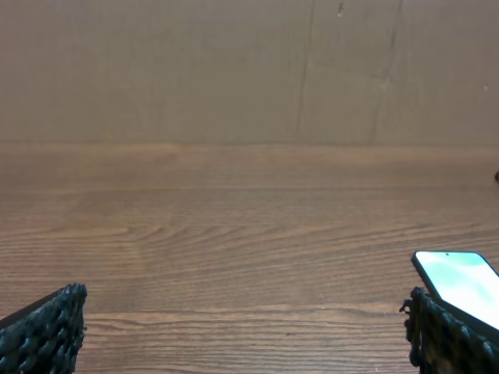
What is the separation between the fingertips and the phone at <462, 279>? No need to be exact.
32 cm
